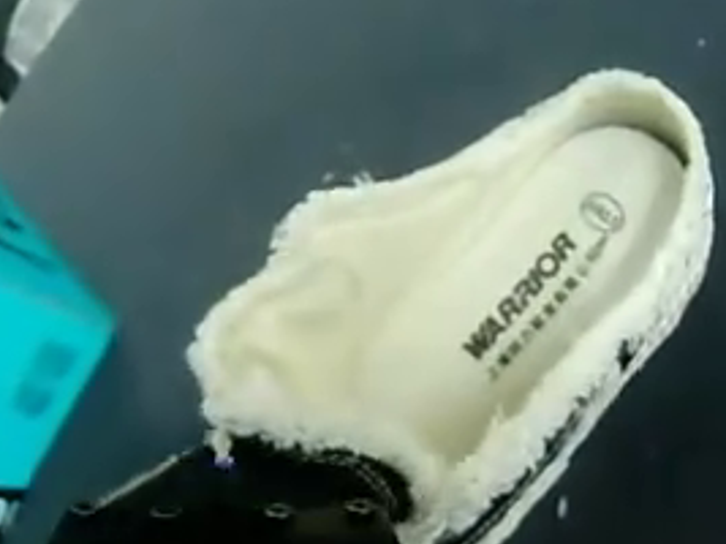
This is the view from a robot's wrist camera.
Need depth of pixel <188, 107> from the camera. Answer: 355 mm
How far from the camera would you say pixel <343, 335> is? Answer: 138 mm
What's the depth of pixel <156, 74> in this frame? Answer: 394 mm
What depth would a depth sensor at the camera report for pixel <667, 265>? Answer: 137 mm
Estimate the true distance between pixel <343, 335> and pixel <575, 469>. Answer: 103 mm
distance pixel <156, 74> and pixel <110, 140> Answer: 61 mm
Please determine how far apart pixel <188, 107> and pixel <248, 422> are. Answer: 298 mm
Which is farther from the spot the photo was taken from, pixel <575, 469> or pixel <110, 140>? Answer: Pixel <110, 140>
